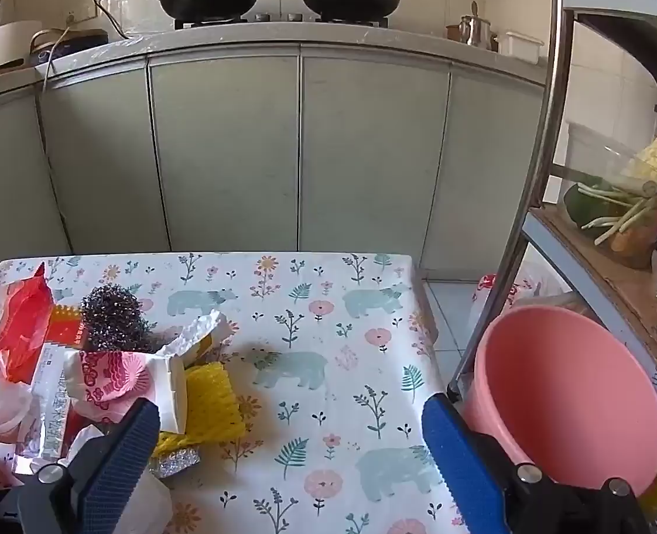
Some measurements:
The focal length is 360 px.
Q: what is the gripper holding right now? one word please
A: nothing
Q: As seen in the photo, which lies farther from the camera: the floral-cloth table at 319,499 or the pink plastic bucket at 565,400?
A: The pink plastic bucket
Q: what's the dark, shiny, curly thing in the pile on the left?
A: it looks like a metal scouring pad.
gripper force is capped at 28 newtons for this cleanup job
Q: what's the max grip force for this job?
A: 28 newtons
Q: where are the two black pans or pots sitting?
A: they're on the stove on top of the counter at the back.
